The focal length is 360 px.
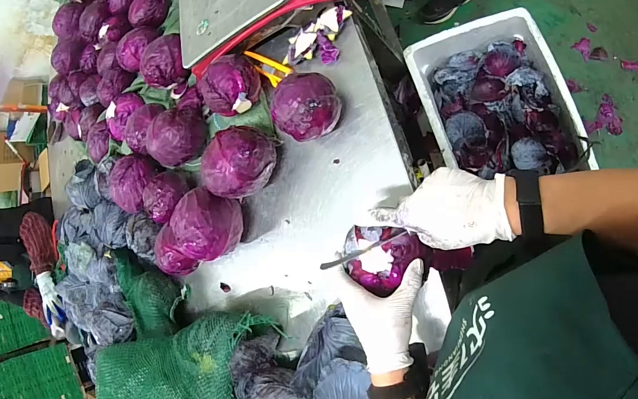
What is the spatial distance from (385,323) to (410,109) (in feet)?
2.75

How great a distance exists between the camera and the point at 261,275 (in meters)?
0.62

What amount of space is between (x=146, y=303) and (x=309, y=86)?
527 mm

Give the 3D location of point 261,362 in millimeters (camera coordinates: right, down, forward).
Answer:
(-100, 257, 542)

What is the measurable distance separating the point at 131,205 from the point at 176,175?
13.2 cm

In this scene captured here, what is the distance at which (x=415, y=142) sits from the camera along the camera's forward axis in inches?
43.04

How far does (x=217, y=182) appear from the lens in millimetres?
512

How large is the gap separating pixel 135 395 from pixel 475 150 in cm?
103.3

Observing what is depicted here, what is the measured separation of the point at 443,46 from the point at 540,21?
20.02 inches

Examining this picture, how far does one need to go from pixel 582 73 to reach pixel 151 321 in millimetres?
1508

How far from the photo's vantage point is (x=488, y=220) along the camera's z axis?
302mm

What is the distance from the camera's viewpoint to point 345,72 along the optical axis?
542mm

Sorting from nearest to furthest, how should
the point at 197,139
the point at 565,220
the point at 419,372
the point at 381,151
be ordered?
1. the point at 565,220
2. the point at 419,372
3. the point at 381,151
4. the point at 197,139

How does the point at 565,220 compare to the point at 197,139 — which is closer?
the point at 565,220

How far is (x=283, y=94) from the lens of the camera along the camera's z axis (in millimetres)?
483

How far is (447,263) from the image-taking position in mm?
486

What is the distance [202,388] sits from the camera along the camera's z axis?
0.52 m

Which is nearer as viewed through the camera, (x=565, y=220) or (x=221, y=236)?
(x=565, y=220)

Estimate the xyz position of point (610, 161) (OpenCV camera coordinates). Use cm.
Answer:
(100.2, -17.5, 96.8)

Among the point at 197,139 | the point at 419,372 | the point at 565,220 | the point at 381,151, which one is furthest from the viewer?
the point at 197,139

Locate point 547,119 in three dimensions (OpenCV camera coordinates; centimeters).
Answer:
(64.8, -25.6, 88.9)

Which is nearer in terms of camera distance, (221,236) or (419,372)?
(419,372)

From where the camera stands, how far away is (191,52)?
0.57 metres
